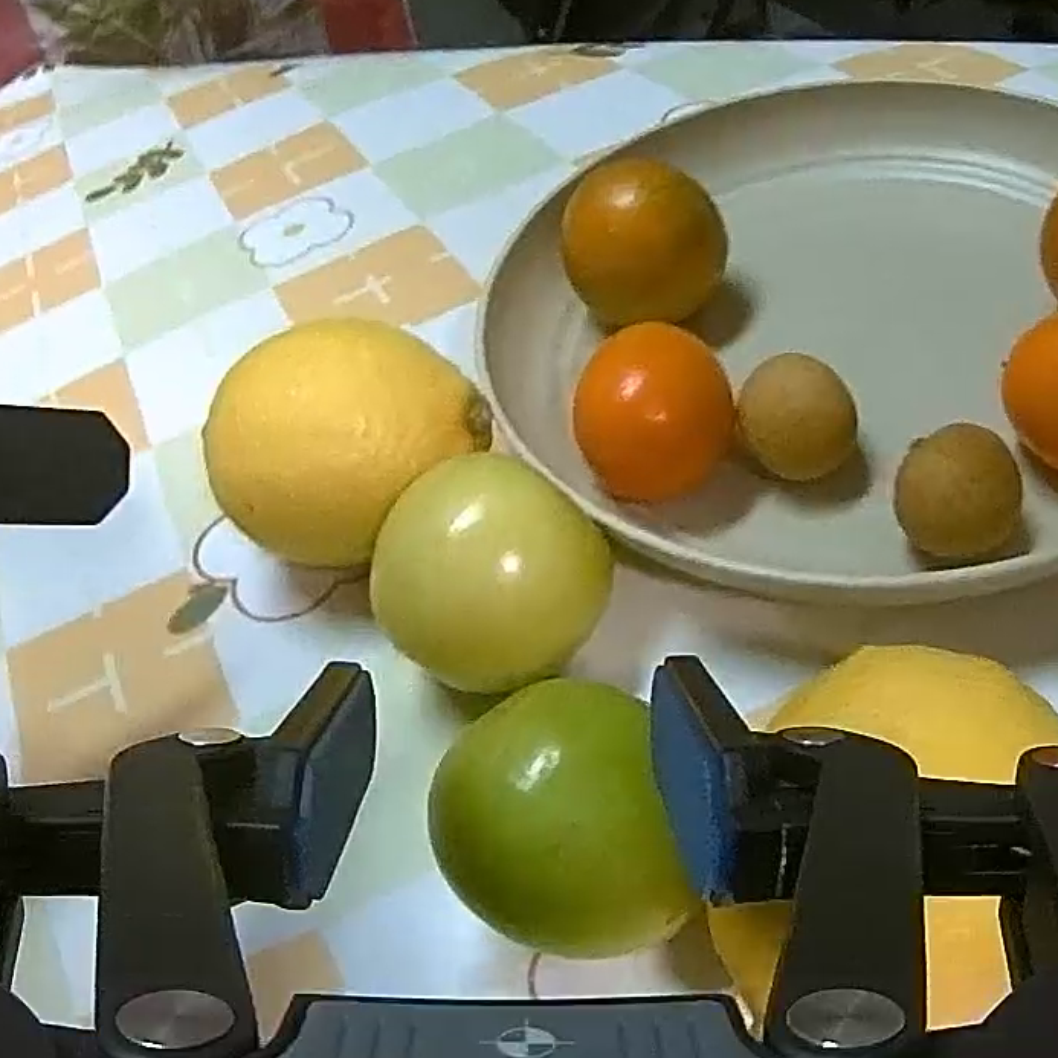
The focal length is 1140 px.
Q: For a person standing opposite the camera and facing it, which side of the yellow lemon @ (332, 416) is the dark orange @ (654, 402) on from their point of view, right or left?
A: Left
Q: If my eyes are on the yellow lemon and I'm where the camera is, should I glance left or right to spot the dark orange @ (654, 402)?
A: Right
